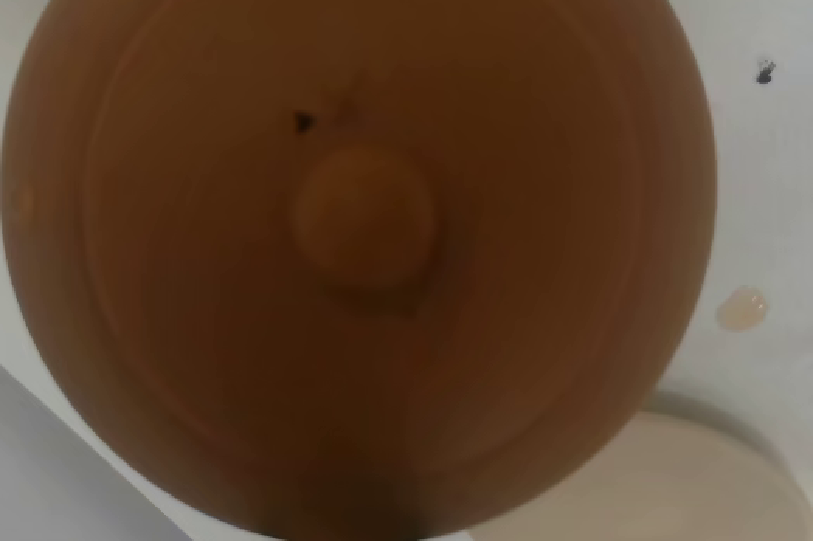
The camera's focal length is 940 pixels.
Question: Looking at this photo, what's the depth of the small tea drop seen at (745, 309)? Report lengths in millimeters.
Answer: 224 millimeters

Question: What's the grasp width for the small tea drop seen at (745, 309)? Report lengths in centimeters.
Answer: 1.1 centimeters

